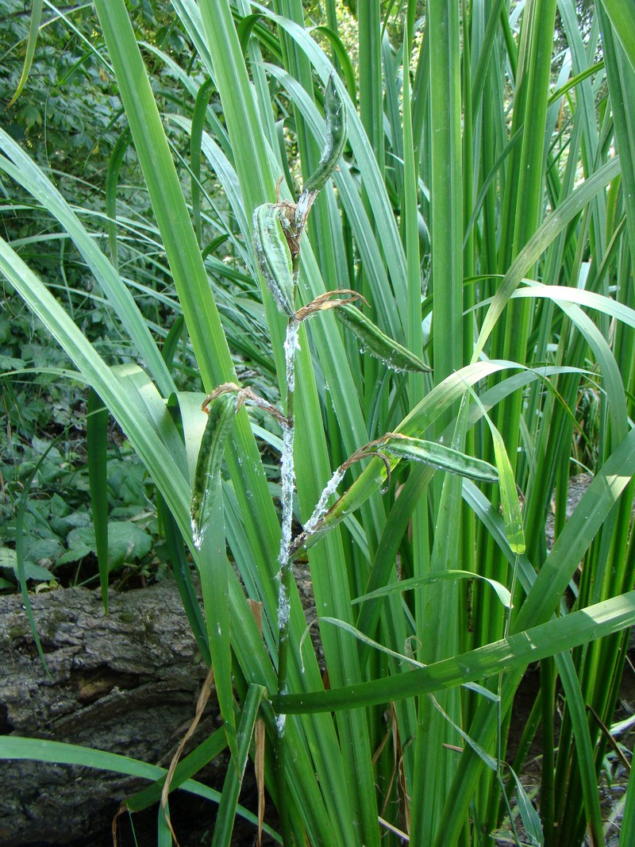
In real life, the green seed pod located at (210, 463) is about 7 centimeters long.
